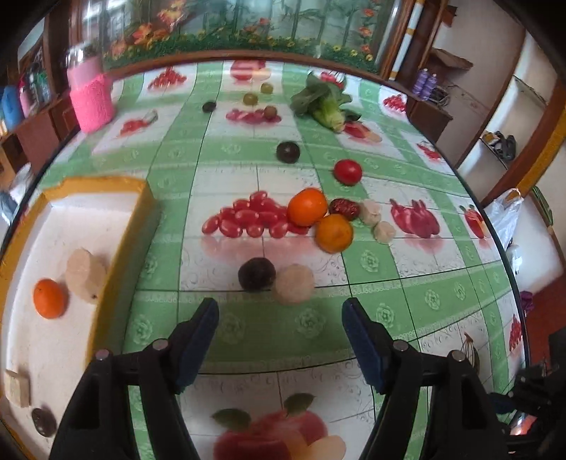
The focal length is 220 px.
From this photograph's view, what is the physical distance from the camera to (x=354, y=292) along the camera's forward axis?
168 millimetres

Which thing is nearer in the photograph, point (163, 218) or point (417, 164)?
point (163, 218)

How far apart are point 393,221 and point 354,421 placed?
204mm

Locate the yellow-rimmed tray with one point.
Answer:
(117,248)

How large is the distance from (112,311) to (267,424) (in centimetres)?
12.2

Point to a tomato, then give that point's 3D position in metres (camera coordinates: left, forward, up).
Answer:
[347,172], at (-0.074, 0.220, 0.078)

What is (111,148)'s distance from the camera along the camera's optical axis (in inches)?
8.80

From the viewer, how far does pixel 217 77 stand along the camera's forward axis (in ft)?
1.177

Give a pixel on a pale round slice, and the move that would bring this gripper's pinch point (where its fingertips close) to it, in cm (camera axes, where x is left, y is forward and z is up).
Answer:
[294,285], offset (-1.0, 1.7, 0.6)

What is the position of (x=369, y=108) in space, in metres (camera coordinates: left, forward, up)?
(-0.217, 0.419, 0.327)

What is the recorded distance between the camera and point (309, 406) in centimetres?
11.6

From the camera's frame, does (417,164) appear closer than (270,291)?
No

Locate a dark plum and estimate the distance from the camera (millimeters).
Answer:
(256, 274), 143 millimeters

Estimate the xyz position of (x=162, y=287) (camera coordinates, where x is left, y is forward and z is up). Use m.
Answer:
(0.088, 0.145, -0.033)

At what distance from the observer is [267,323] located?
0.146 meters

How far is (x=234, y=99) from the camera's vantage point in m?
0.330

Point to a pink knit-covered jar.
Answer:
(91, 99)

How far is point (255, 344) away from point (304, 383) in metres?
0.044

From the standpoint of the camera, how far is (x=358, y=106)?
0.410m

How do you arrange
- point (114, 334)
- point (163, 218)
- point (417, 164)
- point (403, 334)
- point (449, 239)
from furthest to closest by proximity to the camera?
point (417, 164)
point (449, 239)
point (163, 218)
point (403, 334)
point (114, 334)

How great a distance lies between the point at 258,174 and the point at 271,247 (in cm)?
9.0

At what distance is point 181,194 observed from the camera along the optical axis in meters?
0.194
